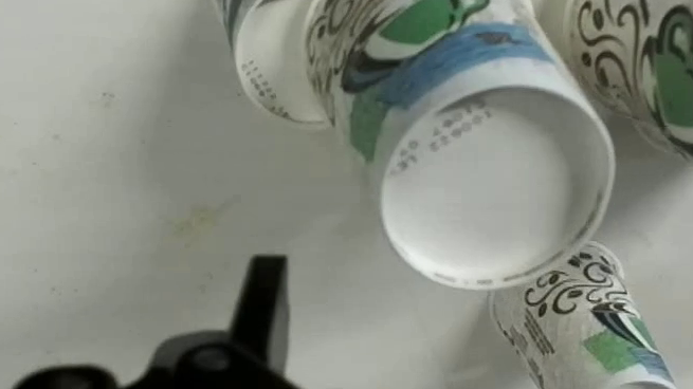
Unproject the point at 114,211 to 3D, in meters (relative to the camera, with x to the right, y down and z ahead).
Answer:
(-0.129, 0.010, 0.434)

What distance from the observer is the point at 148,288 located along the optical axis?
461mm

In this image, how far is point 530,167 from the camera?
199 mm

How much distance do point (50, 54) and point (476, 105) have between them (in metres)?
0.271

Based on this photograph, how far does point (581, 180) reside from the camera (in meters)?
0.202

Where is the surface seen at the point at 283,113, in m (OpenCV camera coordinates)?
(-0.025, -0.032, 0.307)

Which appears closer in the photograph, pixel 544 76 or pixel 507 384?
pixel 544 76

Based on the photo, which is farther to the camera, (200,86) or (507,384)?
(507,384)

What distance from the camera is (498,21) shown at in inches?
8.25

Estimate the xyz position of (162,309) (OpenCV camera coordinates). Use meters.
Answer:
(-0.112, 0.070, 0.469)

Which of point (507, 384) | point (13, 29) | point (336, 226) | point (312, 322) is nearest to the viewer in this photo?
point (13, 29)

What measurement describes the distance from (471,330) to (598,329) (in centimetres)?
10.4

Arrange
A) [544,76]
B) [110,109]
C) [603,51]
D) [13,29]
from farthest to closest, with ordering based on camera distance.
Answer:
[110,109]
[13,29]
[603,51]
[544,76]

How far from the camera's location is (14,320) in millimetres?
461

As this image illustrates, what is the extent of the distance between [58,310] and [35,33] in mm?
169

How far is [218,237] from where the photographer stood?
449mm

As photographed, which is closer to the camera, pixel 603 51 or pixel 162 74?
pixel 603 51

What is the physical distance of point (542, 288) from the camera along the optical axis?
453 millimetres

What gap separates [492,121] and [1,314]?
1.212ft

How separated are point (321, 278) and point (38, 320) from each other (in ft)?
0.559

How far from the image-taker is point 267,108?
0.303m

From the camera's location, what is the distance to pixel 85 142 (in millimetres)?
413

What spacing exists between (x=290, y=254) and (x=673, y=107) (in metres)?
0.269
